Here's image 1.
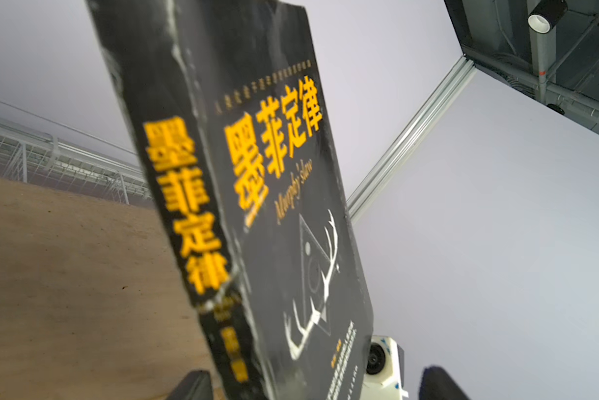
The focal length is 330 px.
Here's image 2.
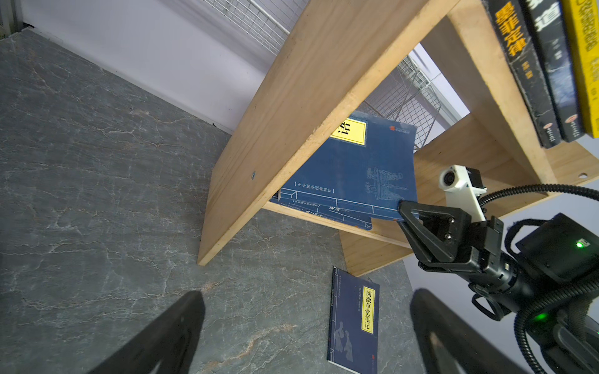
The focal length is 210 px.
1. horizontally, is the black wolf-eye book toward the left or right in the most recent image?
right
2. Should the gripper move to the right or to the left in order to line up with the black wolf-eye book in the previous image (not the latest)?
left
